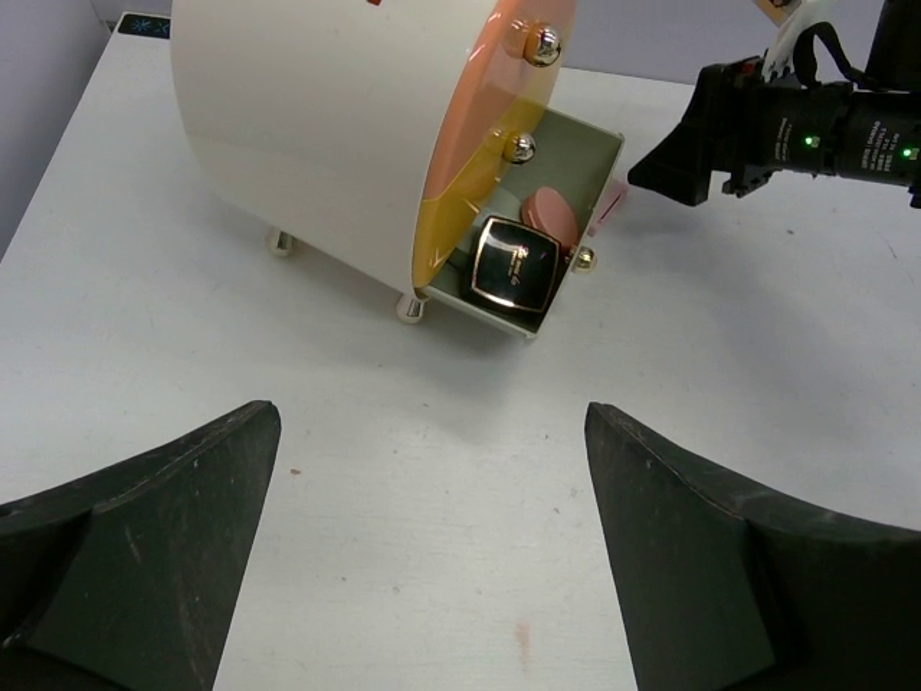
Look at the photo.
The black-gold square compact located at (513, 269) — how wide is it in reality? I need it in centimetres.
about 6.5 cm
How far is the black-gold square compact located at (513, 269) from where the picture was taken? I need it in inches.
about 16.3 in
